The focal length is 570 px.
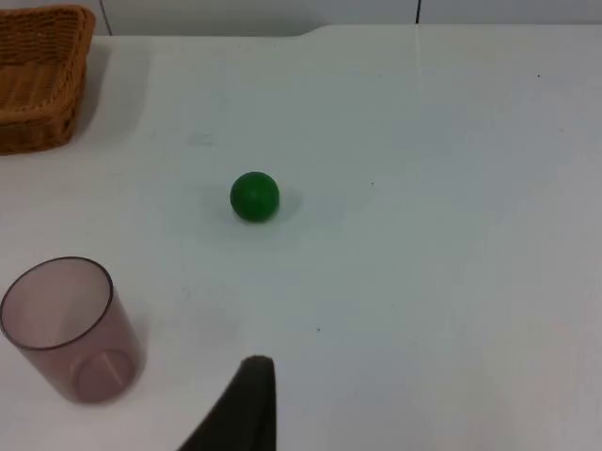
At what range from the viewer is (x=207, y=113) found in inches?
24.95

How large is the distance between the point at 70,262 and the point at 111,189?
19.4 centimetres

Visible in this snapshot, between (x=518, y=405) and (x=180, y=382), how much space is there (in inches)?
9.45

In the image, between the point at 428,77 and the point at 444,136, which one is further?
the point at 428,77

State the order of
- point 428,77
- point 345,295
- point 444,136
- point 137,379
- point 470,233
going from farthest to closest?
point 428,77 > point 444,136 > point 470,233 > point 345,295 > point 137,379

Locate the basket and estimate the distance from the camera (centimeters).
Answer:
(42,76), 67.8 centimeters

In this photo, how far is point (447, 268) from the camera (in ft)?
1.581

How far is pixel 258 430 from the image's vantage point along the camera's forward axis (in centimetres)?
8.6

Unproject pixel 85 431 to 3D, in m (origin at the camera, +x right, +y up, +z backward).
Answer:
(-0.148, -0.131, -0.399)

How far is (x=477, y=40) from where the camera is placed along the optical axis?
28.04 inches

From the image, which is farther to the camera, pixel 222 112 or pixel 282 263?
pixel 222 112

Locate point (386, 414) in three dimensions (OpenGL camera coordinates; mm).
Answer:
(60, -120, -400)

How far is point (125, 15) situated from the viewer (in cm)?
75.1

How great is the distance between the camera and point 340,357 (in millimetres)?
430

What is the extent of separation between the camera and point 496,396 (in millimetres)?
406

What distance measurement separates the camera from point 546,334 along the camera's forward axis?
1.434 ft

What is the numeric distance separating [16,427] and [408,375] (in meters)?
0.279

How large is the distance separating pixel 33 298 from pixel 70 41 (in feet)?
1.353

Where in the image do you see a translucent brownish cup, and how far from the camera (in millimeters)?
(66, 329), 413 millimeters

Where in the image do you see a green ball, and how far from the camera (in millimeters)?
(255, 196), 506 millimeters
